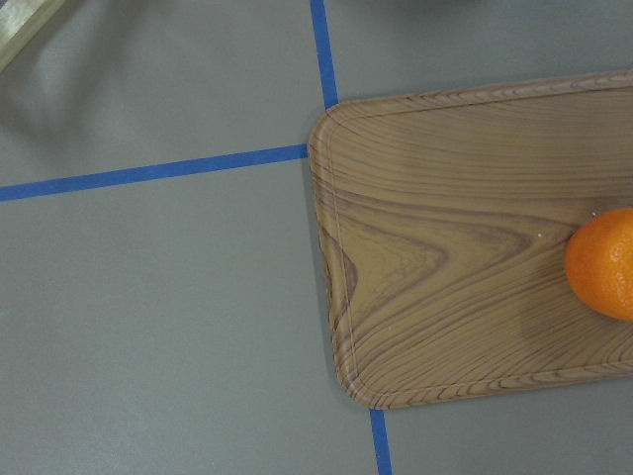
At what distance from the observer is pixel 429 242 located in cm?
32.4

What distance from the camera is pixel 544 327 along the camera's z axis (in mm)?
327

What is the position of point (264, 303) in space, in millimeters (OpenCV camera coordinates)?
(-38, 45, 331)

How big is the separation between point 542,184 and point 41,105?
36.0 cm

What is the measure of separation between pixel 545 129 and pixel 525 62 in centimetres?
5.2

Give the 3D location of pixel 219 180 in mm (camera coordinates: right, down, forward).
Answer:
(-70, -43, 330)

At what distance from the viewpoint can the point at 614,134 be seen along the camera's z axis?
32.6cm

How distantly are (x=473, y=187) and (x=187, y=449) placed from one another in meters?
0.277

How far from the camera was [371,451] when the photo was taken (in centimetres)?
33.3

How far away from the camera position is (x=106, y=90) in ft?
1.073

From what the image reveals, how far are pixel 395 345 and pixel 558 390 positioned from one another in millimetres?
127

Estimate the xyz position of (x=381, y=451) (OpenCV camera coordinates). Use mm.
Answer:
(47, 153, 333)

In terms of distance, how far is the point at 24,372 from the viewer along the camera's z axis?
1.077ft

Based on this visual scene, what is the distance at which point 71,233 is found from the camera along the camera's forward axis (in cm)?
32.8

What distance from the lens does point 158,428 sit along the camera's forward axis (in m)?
0.331

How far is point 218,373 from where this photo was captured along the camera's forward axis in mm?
331

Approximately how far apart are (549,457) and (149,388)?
0.968ft

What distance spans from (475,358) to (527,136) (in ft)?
0.529
